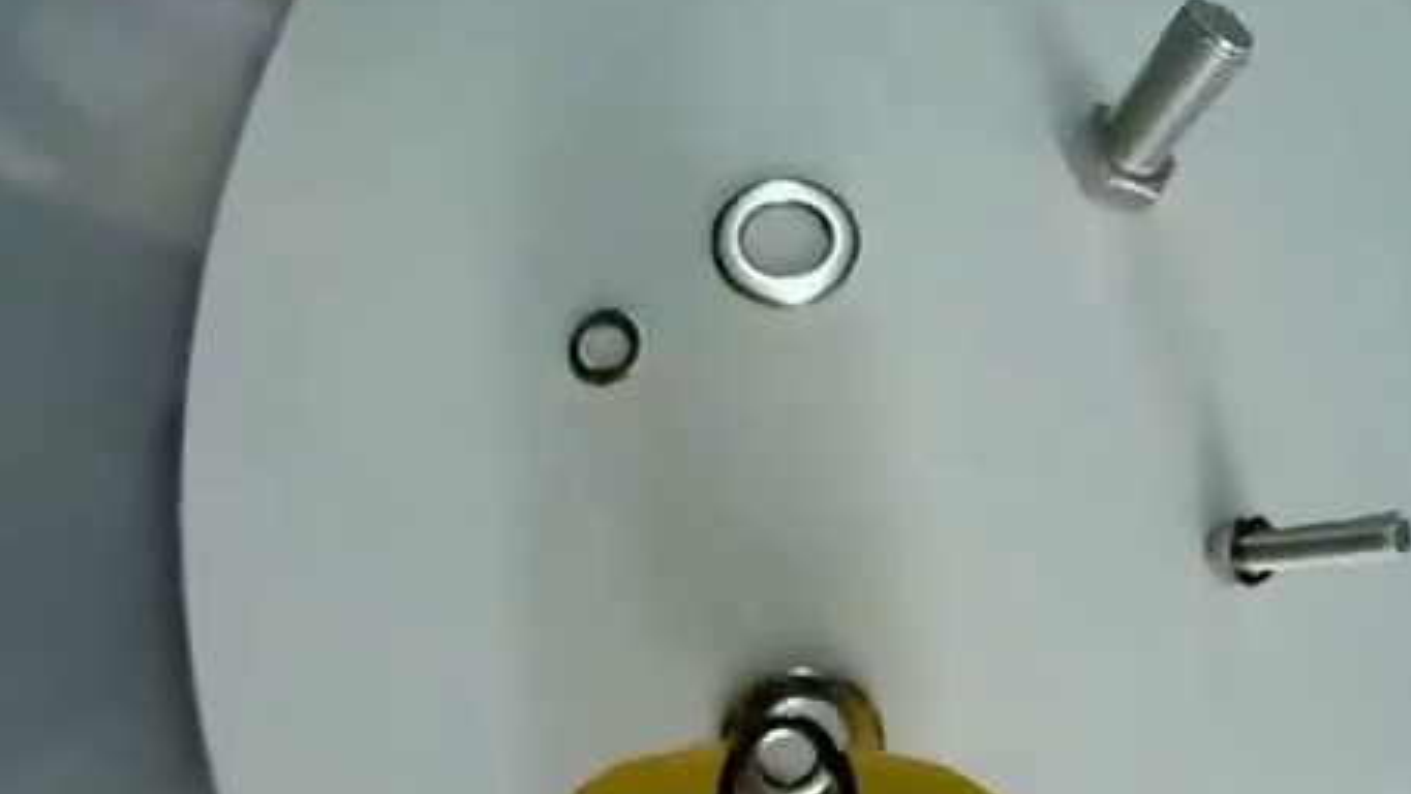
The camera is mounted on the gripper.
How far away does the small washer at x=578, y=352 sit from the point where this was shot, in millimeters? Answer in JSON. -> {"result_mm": 155}
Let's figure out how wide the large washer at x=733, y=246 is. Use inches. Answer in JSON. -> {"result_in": 1.4}
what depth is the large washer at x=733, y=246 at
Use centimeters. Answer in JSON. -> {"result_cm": 15.8}
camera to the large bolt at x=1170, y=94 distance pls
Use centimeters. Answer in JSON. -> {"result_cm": 11.8}
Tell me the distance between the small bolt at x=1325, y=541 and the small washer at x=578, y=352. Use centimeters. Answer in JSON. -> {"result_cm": 17.9}
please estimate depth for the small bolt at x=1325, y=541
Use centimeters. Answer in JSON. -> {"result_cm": 10.1}
